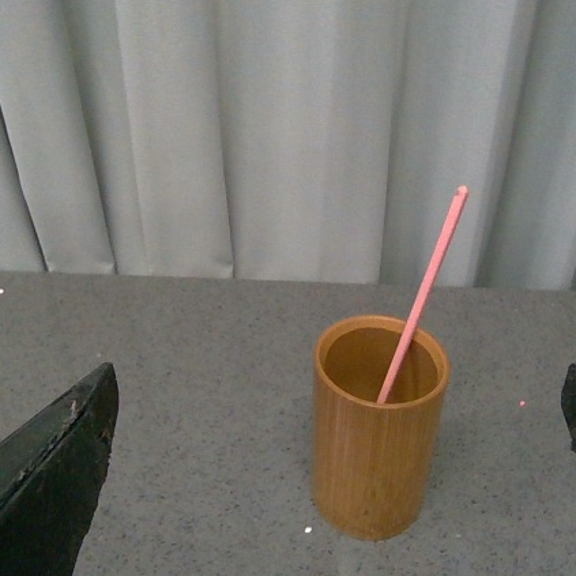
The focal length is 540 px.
Along the gripper's own up/down axis, how far is the cup seen at (373,447) from the gripper's pointing line in m? A rough figure will do. Answer in a sentence.
=> According to the wrist camera, the cup seen at (373,447) sits relative to the claw's center line at 0.18 m down.
What's the horizontal offset of the cup seen at (373,447) from the tool tip in this view in m? A rough figure will do. Answer in a sentence.
=> The side-to-side move that centers the gripper on the cup seen at (373,447) is 0.04 m right.
how far is the cup seen at (373,447) in front of gripper along the direction its pointing
(in m) A rough figure will do. Answer in a sentence.
=> The forward offset of the cup seen at (373,447) from the gripper's fingertips along the gripper's pointing direction is 0.14 m.
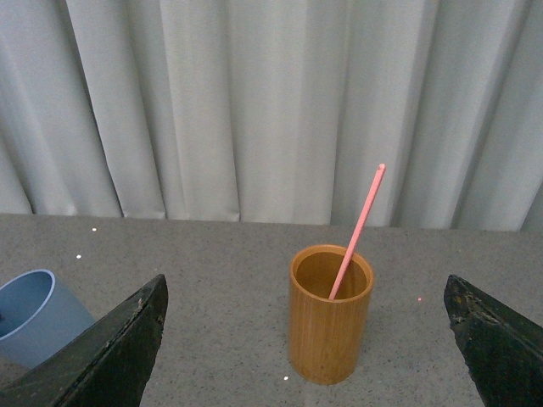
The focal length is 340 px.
Along the gripper's own up/down axis, how far is the cup seen at (325,326) from the gripper's pointing line in m? A rough figure will do. Answer in a sentence.
=> According to the wrist camera, the cup seen at (325,326) sits relative to the claw's center line at 0.18 m down.
What's the horizontal offset of the cup seen at (325,326) from the tool tip in this view in m? A rough figure will do. Answer in a sentence.
=> The side-to-side move that centers the gripper on the cup seen at (325,326) is 0.04 m right.
how far is the cup seen at (325,326) in front of gripper along the direction its pointing
(in m) A rough figure will do. Answer in a sentence.
=> The forward offset of the cup seen at (325,326) from the gripper's fingertips along the gripper's pointing direction is 0.14 m.
